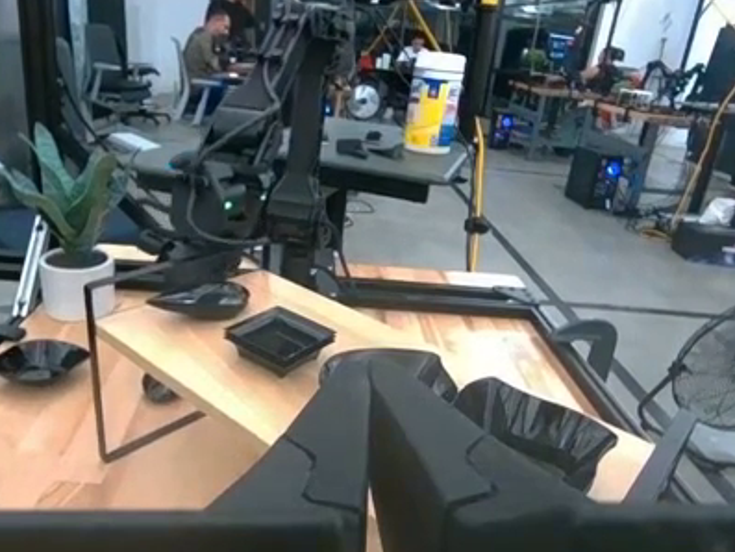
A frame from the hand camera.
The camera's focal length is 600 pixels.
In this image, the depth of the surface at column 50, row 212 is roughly 703 millimeters.
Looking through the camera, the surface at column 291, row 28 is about 717 millimeters away.
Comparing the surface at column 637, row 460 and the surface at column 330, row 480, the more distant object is the surface at column 637, row 460.
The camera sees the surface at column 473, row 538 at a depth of 58 millimeters.
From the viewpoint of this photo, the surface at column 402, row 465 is 80 millimeters away.
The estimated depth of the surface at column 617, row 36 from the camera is 5010 millimeters.
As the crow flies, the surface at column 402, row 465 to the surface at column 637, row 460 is 374 millimeters.
